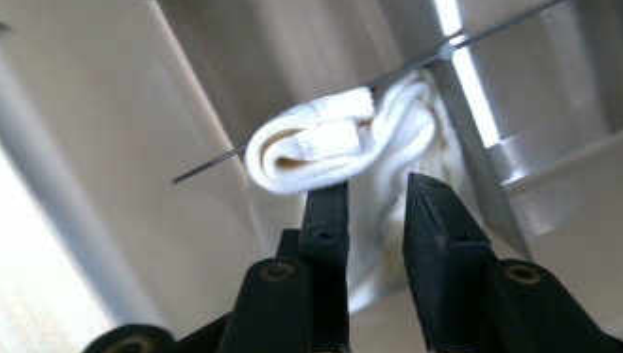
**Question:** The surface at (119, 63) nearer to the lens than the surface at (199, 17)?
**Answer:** yes

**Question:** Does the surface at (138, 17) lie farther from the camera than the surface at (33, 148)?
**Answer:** yes

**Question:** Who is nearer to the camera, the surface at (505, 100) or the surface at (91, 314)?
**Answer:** surface at (505, 100)

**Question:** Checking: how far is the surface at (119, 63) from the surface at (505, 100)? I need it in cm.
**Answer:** 12.4

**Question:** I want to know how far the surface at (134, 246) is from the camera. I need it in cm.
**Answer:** 8.0

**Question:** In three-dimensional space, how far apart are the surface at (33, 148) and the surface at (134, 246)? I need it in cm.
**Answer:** 2.4

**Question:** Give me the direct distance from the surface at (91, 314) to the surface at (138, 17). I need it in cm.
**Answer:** 11.5

